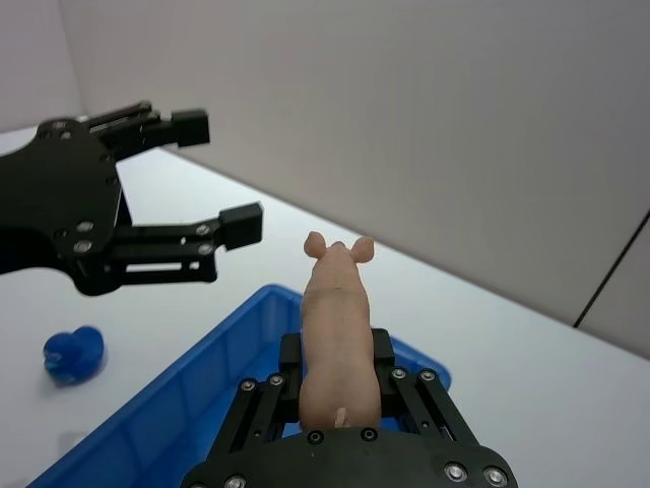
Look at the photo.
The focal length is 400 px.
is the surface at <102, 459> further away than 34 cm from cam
no
